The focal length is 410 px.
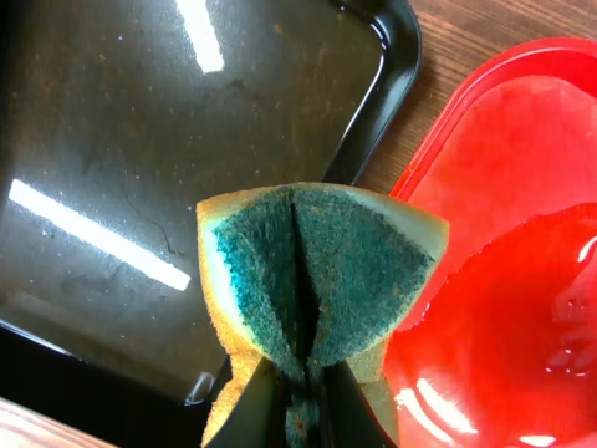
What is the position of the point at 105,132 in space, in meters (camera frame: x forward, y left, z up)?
(0.209, 0.100, 0.047)

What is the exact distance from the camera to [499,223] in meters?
0.208

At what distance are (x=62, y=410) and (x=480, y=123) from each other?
278 millimetres

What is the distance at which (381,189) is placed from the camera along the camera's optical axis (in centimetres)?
20.9

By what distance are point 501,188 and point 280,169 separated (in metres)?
0.113

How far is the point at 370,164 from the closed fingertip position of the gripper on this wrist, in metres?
0.132

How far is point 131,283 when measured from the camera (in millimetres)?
239

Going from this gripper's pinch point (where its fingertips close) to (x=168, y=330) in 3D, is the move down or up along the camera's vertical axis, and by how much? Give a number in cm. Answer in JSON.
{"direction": "down", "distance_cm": 3.1}

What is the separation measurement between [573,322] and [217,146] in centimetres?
22.0

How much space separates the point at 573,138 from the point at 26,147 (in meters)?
0.278

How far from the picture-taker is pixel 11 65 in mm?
201

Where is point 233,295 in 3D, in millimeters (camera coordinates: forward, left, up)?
(83, 13, -15)

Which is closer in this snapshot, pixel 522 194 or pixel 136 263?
pixel 522 194

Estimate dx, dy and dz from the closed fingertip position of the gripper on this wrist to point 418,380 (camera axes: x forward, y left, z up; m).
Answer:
(0.149, -0.073, -0.061)

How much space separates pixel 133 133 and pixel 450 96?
0.514ft

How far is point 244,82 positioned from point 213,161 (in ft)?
0.139

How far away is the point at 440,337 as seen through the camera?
234 millimetres

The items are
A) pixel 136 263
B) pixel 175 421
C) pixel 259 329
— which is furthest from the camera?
pixel 175 421

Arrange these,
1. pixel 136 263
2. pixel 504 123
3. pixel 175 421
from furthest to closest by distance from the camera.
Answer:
pixel 175 421
pixel 136 263
pixel 504 123

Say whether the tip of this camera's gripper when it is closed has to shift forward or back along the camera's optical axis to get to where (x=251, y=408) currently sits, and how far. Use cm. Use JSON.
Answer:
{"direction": "back", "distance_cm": 3.0}

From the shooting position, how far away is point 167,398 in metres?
0.267

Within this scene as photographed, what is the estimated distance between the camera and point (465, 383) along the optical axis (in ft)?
0.796

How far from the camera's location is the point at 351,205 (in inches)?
3.43

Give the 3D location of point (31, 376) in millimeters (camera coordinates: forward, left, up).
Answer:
(243, 160, -92)

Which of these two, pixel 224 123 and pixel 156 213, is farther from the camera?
pixel 156 213

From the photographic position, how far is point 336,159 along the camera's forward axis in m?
0.202
